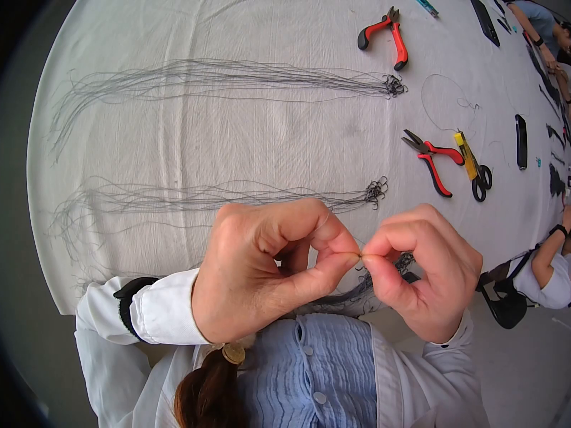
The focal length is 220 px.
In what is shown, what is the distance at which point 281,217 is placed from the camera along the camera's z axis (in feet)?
0.334

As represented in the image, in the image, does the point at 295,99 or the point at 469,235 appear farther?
the point at 469,235

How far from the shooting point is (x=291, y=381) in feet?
0.459

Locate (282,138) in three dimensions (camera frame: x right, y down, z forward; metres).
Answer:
(-0.004, -0.076, 0.212)

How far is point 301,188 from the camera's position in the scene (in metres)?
0.227

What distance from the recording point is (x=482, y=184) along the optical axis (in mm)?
263

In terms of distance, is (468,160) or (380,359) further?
(468,160)

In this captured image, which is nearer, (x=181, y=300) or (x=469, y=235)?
(x=181, y=300)

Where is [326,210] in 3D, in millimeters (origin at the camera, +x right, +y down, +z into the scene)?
(21, -2, 110)

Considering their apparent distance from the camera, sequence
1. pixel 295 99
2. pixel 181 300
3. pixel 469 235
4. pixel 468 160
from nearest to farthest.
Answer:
pixel 181 300
pixel 295 99
pixel 468 160
pixel 469 235

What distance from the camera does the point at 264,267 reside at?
106 millimetres

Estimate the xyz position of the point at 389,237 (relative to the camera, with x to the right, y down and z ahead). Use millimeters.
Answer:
(54, 13, 106)

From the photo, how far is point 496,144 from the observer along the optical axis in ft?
0.854

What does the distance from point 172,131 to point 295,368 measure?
25.3cm

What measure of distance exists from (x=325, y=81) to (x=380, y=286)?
20.8 centimetres

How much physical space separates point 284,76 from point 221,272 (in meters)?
0.198

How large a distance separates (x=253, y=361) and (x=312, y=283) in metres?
0.120

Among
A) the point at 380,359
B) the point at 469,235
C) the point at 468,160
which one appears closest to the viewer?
the point at 380,359

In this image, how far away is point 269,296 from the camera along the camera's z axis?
0.358 feet

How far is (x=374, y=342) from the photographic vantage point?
190 millimetres

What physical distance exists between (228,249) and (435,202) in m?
0.288

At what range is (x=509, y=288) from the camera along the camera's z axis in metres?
0.617

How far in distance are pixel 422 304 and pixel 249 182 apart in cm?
18.5
